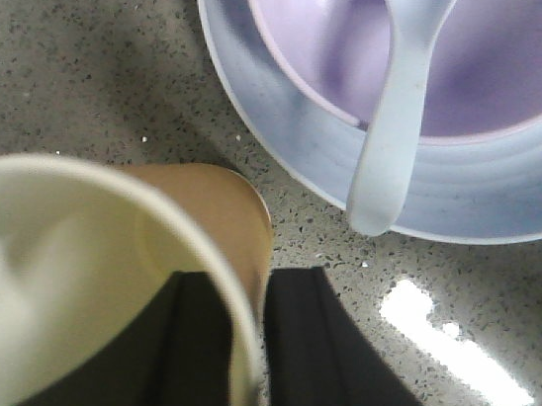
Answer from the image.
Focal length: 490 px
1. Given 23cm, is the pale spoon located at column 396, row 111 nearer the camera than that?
Yes.
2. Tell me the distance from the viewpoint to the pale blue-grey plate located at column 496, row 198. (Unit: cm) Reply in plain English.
Measured from the camera, the pale blue-grey plate located at column 496, row 198 is 21.1cm away.
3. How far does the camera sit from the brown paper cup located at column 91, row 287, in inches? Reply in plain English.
The brown paper cup located at column 91, row 287 has a depth from the camera of 6.1in.
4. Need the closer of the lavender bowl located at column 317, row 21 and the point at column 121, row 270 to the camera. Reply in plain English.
From the camera's viewpoint, the closer of the lavender bowl located at column 317, row 21 and the point at column 121, row 270 is the point at column 121, row 270.
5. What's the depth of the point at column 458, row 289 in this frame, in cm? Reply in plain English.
The estimated depth of the point at column 458, row 289 from the camera is 23.5cm.
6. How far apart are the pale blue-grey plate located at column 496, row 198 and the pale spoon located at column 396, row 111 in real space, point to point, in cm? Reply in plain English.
In the real scene, the pale blue-grey plate located at column 496, row 198 and the pale spoon located at column 396, row 111 are separated by 8.0cm, point to point.
